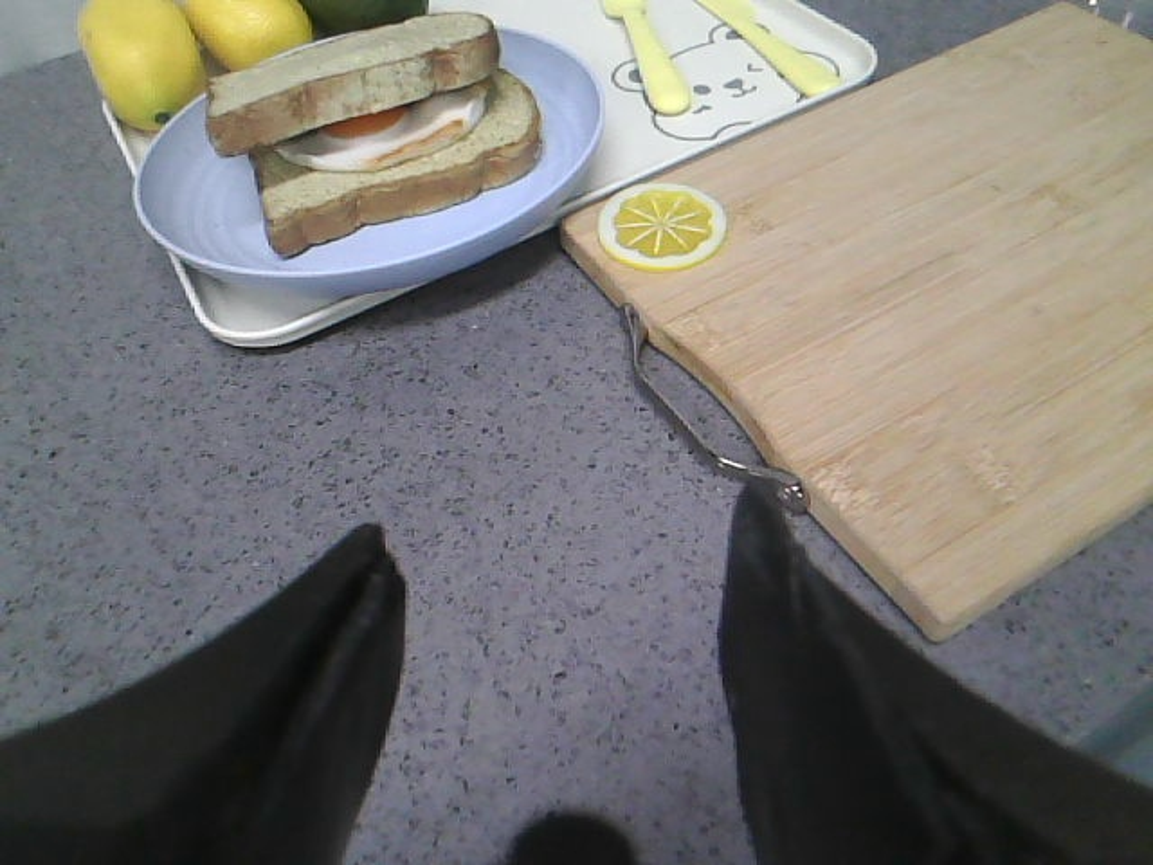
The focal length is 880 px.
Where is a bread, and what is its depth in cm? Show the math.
Position in the image: (393, 63)
Opposite edges: (207, 119), (495, 32)
Size in the image = sqrt((495 - 207)**2 + (119 - 32)**2) = 301 px
Actual size ~ 13.5 cm
Distance from the camera = focal length * actual size / size in the image = 880 * 13.5 / 301 = 39.5 cm
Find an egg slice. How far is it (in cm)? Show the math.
Position in the image: (370, 143)
Opposite edges: (295, 163), (484, 110)
Size in the image = sqrt((484 - 295)**2 + (163 - 110)**2) = 196 px
Actual size ~ 9.3 cm
Distance from the camera = focal length * actual size / size in the image = 880 * 9.3 / 196 = 41.8 cm
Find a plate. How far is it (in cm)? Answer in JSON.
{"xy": [193, 197], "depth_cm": 44.3}
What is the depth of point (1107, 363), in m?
0.327
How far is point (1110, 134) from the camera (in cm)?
41.5
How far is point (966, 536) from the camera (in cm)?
28.7
